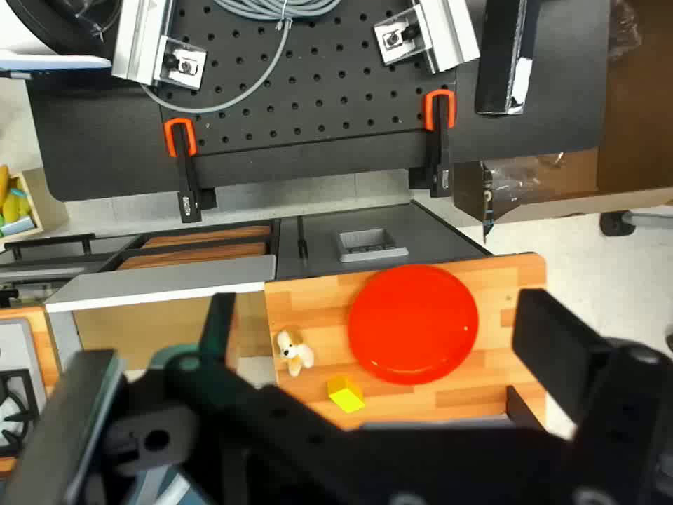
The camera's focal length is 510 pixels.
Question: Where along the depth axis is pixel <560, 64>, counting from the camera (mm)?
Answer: 597 mm

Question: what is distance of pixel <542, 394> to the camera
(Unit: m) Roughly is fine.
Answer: 0.78 m

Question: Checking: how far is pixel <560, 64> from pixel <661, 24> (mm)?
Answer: 684 mm

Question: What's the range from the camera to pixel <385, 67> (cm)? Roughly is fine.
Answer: 57 cm

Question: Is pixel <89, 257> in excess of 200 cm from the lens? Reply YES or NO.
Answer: NO

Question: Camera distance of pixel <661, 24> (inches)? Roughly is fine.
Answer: 43 in

